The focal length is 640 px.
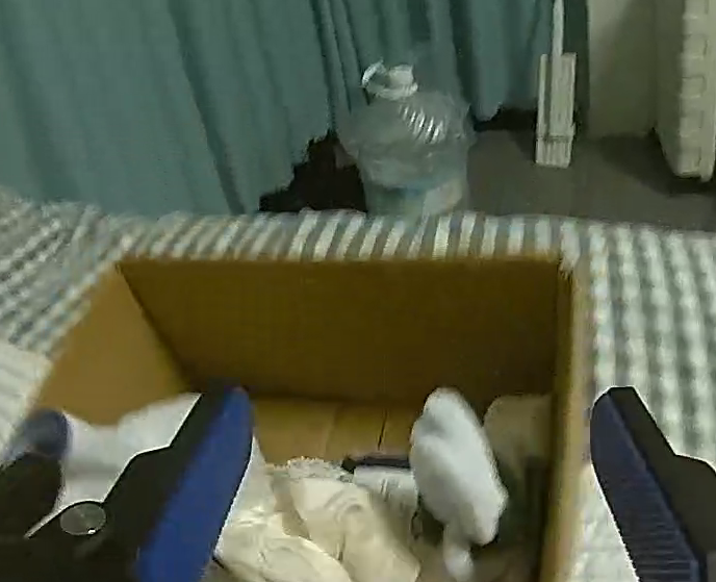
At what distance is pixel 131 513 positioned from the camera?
3.24 inches

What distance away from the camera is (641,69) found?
5.334 feet

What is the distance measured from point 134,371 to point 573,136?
174.1 cm

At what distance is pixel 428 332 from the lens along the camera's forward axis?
0.833 ft

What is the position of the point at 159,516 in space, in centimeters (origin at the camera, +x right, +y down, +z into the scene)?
(-2.8, 3.2, 8.3)

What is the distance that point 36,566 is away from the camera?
71 millimetres

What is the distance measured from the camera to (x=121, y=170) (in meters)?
1.176

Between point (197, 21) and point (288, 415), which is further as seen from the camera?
point (197, 21)

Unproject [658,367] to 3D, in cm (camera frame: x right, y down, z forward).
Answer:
(15.0, 4.1, 29.7)

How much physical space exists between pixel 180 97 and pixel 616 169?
3.759ft

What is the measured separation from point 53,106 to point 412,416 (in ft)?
3.194

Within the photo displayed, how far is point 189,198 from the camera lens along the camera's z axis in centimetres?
138.4

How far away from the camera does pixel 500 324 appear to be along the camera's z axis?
0.785 feet

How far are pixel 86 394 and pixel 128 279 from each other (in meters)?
0.057

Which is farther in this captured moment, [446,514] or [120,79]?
[120,79]

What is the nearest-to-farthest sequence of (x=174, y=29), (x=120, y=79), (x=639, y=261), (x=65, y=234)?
(x=639, y=261), (x=65, y=234), (x=120, y=79), (x=174, y=29)

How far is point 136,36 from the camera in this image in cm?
116.0

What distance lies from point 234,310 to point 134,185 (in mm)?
1043

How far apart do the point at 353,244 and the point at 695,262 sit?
223 millimetres

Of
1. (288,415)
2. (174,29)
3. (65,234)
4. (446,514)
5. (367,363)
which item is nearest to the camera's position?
(446,514)

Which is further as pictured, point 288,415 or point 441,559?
point 288,415

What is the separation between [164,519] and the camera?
0.083 metres

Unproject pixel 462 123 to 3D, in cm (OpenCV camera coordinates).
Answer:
(24.1, -38.9, 144.0)
